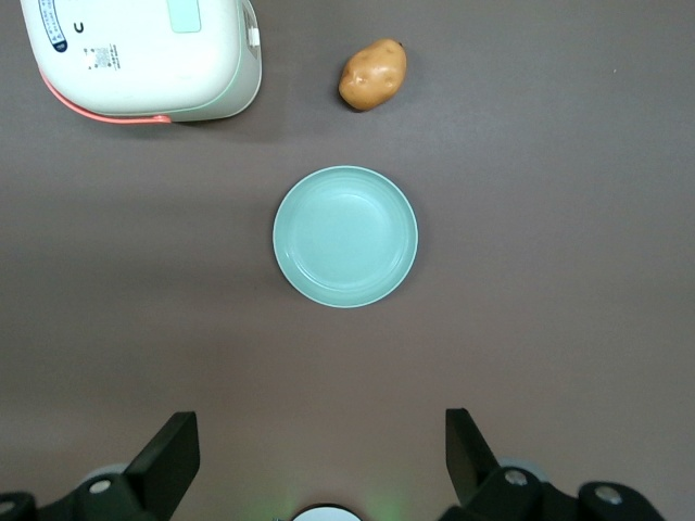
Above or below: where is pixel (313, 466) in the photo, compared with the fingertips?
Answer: below
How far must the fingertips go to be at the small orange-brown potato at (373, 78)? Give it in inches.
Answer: ~17.3 inches
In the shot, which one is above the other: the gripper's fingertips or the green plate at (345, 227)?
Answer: the green plate at (345, 227)
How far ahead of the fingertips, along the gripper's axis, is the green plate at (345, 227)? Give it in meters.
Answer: ~0.443 meters
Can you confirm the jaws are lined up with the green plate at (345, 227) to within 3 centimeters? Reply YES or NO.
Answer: NO
